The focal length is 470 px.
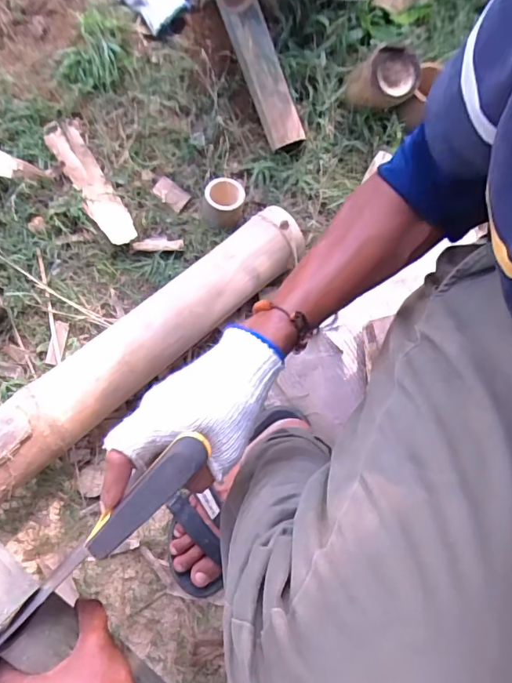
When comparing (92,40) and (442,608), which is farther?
(92,40)

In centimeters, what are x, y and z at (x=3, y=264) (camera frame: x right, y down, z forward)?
(-37.8, -11.2, 66.6)

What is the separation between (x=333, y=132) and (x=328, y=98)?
0.053m

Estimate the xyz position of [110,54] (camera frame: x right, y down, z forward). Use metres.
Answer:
(-0.231, -0.438, 0.737)

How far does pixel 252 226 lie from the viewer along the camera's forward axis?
2.295ft

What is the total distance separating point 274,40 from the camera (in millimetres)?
782

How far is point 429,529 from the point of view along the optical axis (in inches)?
8.64

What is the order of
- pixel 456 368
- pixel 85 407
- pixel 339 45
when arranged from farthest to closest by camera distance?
1. pixel 339 45
2. pixel 85 407
3. pixel 456 368

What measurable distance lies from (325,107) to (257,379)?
2.034 ft

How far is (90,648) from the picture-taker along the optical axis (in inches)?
14.67

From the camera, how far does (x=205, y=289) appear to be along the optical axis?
62.4 cm

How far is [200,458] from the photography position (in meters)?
0.328

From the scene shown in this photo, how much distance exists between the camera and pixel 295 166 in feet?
2.630

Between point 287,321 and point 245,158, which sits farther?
point 245,158

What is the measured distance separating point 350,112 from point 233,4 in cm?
24.3

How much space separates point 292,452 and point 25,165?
0.548m

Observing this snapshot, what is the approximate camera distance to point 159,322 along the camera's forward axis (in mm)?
599

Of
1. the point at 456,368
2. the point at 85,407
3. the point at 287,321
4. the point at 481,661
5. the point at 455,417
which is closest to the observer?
the point at 481,661

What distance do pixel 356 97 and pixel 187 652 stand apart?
0.861 meters

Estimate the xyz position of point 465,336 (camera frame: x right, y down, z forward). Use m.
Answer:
(0.135, -0.001, 0.339)

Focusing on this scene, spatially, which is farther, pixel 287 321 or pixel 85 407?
pixel 85 407

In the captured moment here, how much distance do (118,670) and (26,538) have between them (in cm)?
29.5

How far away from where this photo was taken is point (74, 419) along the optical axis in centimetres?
52.7
